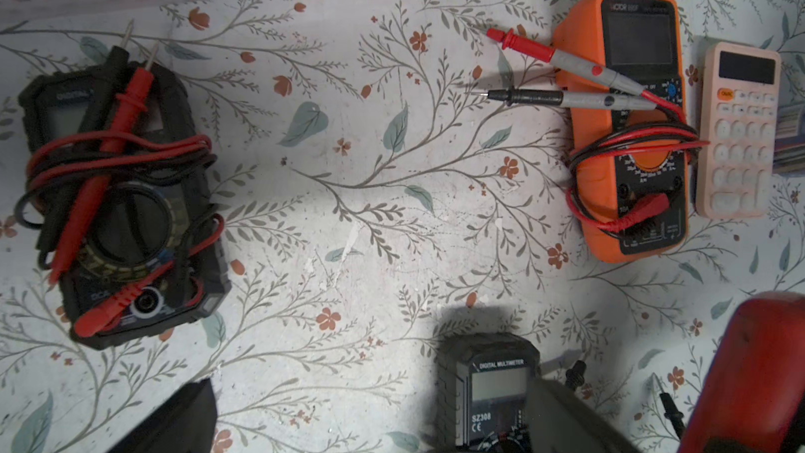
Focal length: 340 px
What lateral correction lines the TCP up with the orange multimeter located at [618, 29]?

16.8 cm right

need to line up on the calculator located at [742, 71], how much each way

32.6 cm right, then 5.6 cm up

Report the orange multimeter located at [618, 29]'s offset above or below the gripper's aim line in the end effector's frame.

8.6 cm up

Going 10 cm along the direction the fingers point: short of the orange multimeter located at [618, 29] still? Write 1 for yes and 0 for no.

1

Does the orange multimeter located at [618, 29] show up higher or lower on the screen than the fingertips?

higher

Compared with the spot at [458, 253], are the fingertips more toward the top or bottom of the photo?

bottom

